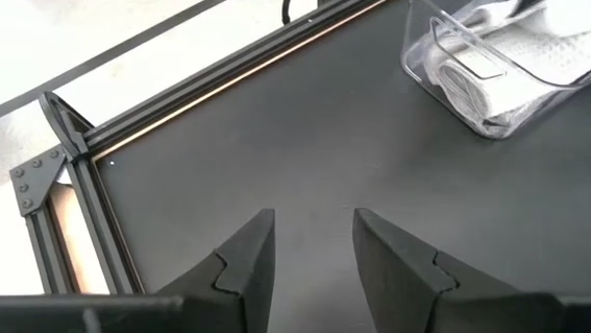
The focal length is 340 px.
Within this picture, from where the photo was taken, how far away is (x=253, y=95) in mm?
391

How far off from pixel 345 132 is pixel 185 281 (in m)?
0.315

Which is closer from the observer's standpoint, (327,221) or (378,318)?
(378,318)

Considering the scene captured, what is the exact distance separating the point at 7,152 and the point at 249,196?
4.870 ft

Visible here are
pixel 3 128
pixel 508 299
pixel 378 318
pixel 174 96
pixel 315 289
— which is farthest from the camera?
pixel 3 128

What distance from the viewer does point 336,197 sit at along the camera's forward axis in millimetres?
333

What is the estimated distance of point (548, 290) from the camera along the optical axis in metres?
0.287

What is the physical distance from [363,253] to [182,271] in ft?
0.862

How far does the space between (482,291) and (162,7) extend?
6.120 feet

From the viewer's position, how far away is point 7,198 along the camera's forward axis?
1.112ft

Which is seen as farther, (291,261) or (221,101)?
(221,101)

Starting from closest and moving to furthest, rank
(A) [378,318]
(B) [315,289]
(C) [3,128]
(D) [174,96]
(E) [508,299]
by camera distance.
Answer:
(E) [508,299], (A) [378,318], (B) [315,289], (D) [174,96], (C) [3,128]

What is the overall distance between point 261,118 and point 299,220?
0.410 ft

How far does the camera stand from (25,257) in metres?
0.306

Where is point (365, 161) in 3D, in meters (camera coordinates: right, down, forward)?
(0.070, -0.005, 0.346)

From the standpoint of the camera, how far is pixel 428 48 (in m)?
0.334

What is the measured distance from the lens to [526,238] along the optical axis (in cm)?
30.5

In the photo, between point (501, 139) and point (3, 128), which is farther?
point (3, 128)

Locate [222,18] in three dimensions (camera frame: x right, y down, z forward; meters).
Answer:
(-0.335, -0.676, 1.526)

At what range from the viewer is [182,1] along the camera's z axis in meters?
1.611

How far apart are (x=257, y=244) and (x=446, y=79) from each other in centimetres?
32.0

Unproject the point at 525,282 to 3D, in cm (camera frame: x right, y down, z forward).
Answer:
(19.6, 9.9, 29.1)

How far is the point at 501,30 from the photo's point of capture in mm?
346
